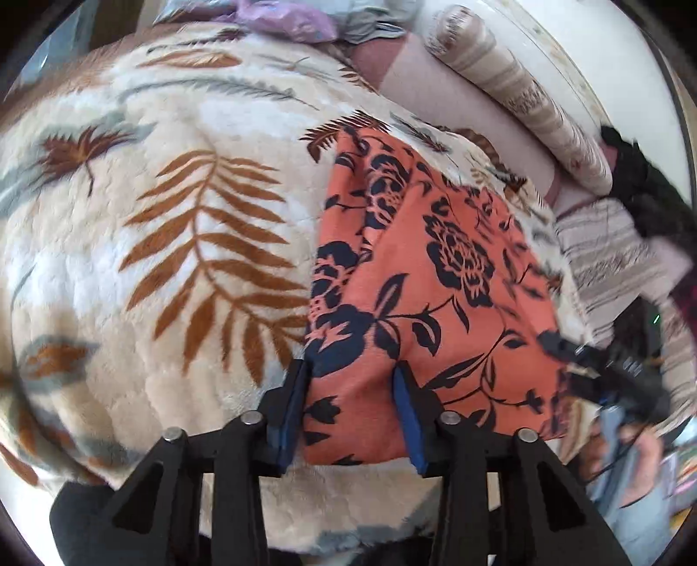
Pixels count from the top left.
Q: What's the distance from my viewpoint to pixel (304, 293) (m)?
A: 0.143
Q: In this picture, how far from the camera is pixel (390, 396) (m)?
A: 0.108
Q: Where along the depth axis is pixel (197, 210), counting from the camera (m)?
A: 0.125
